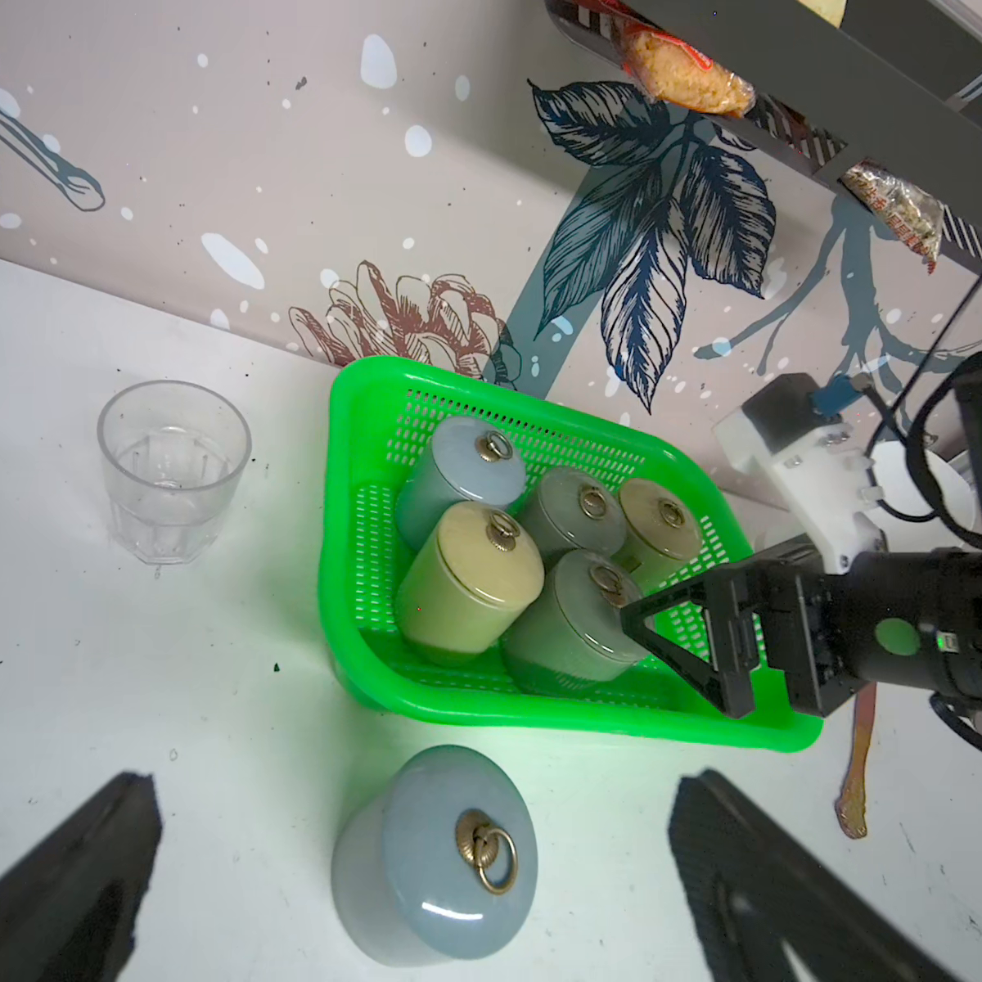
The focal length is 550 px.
Compared with the fingertips, the green basket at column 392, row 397 sits off to the side by two centimetres left.
